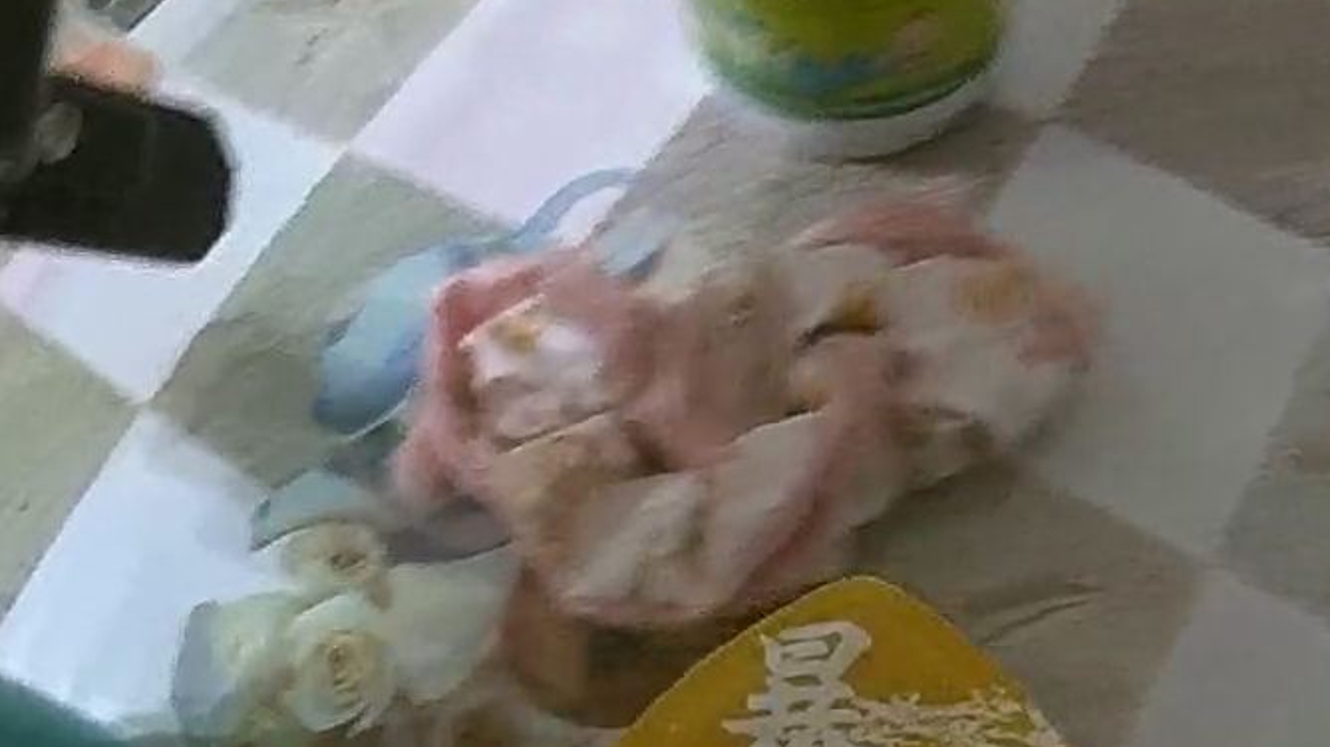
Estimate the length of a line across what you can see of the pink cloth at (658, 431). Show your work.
True size ≈ 10.8 cm
Opposite edges: (395, 468), (1076, 373)
Size in pixels = √((1076 - 395)² + (468 - 373)²) = 688 px
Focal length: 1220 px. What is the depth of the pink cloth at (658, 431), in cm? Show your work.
Depth = focal length · true size / size in pixels = 1220 · 10.8 / 688 = 19.2 cm
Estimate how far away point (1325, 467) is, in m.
0.189
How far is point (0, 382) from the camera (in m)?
0.212
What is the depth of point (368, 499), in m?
0.199
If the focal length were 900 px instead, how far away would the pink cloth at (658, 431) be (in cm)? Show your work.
Depth = focal length · true size / size in pixels = 900 · 10.8 / 688 = 14.1 cm
